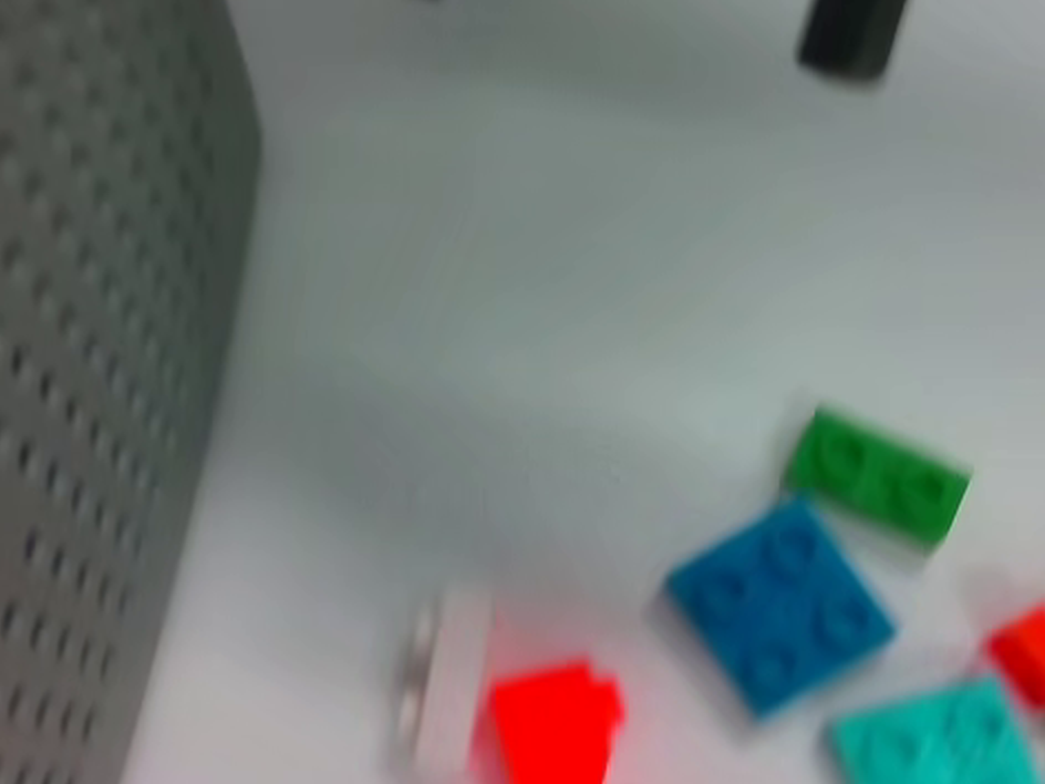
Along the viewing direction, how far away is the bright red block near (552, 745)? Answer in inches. 9.2 in
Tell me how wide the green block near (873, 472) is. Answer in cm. 1.7 cm
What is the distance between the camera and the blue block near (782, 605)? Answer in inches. 9.7 in
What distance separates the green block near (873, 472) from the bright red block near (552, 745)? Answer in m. 0.080 m
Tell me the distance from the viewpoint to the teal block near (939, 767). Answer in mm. 235 mm
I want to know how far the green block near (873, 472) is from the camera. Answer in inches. 10.1 in
